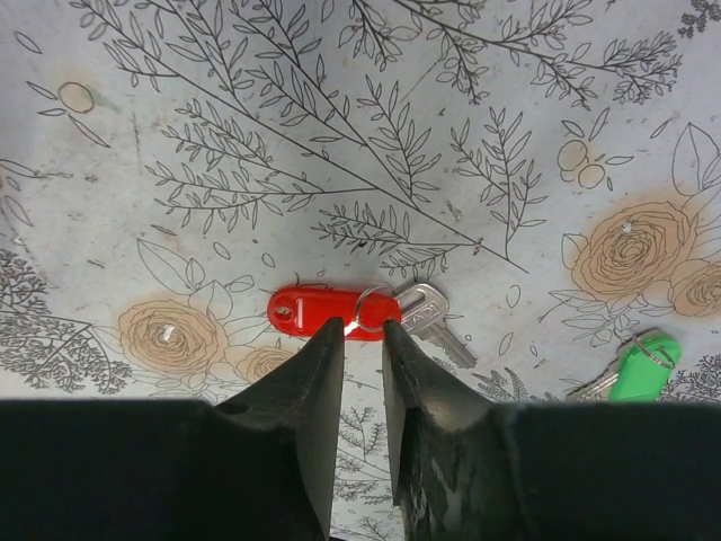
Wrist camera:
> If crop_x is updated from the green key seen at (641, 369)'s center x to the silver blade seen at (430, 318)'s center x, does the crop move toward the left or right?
Left.
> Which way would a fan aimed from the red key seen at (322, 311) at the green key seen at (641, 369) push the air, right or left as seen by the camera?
Right.
